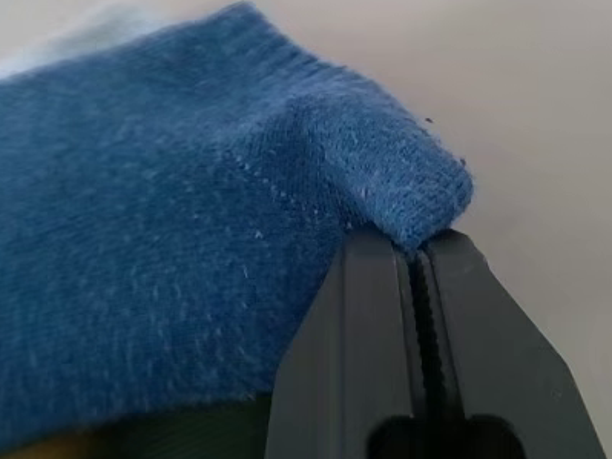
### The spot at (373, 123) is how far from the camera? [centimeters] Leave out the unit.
9.7

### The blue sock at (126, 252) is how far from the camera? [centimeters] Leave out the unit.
10.8

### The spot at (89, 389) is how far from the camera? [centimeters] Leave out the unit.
10.3

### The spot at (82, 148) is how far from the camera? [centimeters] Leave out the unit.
12.4

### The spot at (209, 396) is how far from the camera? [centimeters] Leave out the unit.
10.0

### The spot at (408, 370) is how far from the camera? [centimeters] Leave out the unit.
6.4

